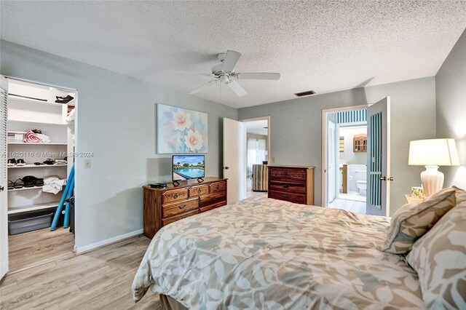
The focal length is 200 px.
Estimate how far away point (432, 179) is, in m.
2.18
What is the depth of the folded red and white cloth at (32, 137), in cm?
346.0
